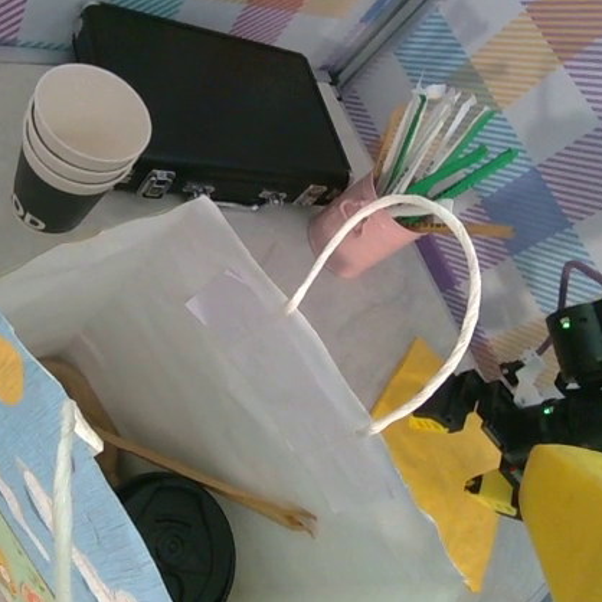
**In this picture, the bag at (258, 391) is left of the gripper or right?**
Right.

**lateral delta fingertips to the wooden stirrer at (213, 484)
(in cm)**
Left 1.2 centimetres.

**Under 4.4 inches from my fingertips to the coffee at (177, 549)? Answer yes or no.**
No.

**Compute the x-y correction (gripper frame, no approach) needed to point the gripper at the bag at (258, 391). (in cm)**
Right 1.3 centimetres; down 11.7 centimetres.

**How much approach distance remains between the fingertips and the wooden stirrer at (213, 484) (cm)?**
17.8 centimetres.

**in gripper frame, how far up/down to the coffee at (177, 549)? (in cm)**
Down 20.4 centimetres.

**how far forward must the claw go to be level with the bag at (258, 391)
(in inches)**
6.6 inches.

